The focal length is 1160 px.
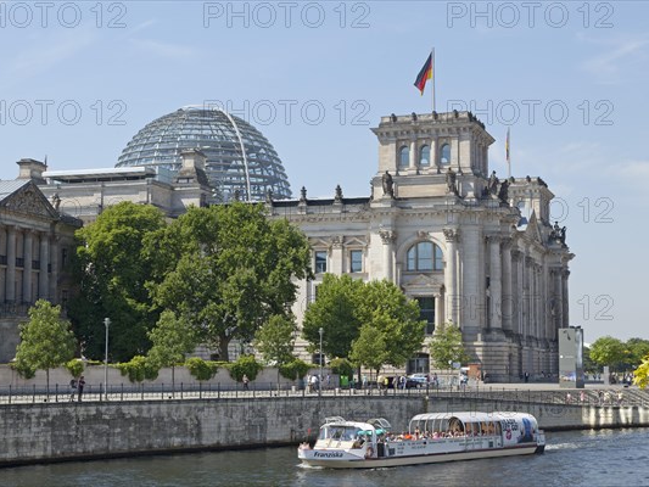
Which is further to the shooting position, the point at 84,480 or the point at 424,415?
the point at 424,415

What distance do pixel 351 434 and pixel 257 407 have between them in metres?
9.42

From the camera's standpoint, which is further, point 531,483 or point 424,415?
point 424,415

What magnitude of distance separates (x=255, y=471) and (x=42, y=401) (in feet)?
45.7

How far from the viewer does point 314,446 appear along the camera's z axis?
239 ft

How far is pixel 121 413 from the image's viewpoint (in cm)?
7036

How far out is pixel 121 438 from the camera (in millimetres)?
70106

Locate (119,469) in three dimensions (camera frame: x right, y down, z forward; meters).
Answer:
(-11.33, 12.51, 64.17)

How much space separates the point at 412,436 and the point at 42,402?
23618 millimetres

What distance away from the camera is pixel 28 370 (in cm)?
7922

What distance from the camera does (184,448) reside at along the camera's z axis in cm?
7380

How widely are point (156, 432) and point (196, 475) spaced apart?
1050 centimetres

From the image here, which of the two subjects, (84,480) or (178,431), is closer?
(84,480)

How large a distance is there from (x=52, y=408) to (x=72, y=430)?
6.06ft

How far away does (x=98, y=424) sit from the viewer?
226ft

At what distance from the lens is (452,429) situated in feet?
260

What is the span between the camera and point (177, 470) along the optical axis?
6436 centimetres

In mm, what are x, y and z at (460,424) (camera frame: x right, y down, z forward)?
(9349, 12396, 79452)

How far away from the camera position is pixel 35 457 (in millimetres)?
65162

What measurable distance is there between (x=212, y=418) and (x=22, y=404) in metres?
14.9

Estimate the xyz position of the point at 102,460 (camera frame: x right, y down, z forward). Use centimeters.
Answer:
(-1308, 1283, 6835)
